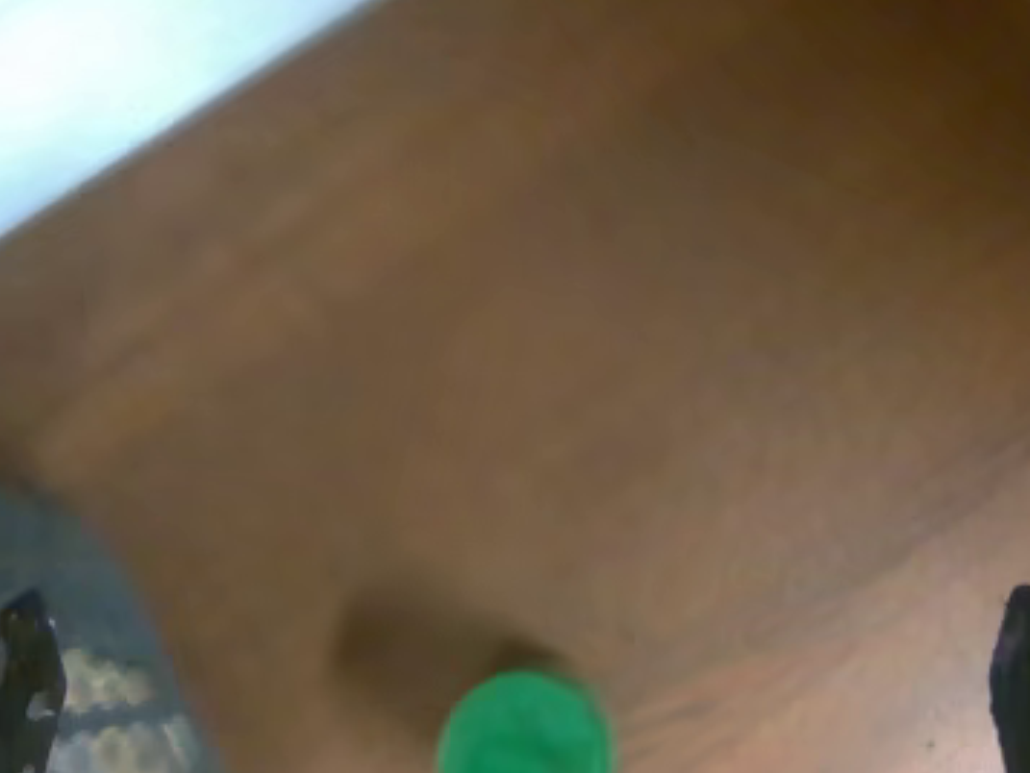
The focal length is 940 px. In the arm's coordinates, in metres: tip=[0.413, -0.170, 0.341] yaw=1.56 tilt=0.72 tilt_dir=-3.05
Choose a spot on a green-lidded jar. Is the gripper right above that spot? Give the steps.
Green-lidded jar: pixel (526, 739)
Where the gripper would land: (601, 585)
Error right in the image ≈ -0.026 m
Error up in the image ≈ -0.053 m
Image right, in the arm's axes = (cos(yaw), sin(yaw)) = (cos(1.56), sin(1.56)) = (0.011, 1.000)
Image up, in the arm's axes = (-sin(yaw), cos(yaw)) = (-1.000, 0.011)
Move = error right × image right + error up × image up = -0.026 × (0.011, 1.000) + (-0.053) × (-1.000, 0.011) = (0.053, -0.027) m
Goal = tip + move = (0.413, -0.170) + (0.053, -0.027) = (0.466, -0.197) m
Distance to move = √(0.053² + (-0.027)²) = 0.059 m
Lined up (within 0.02 m)? 0.059 ≥ 0.02, so no
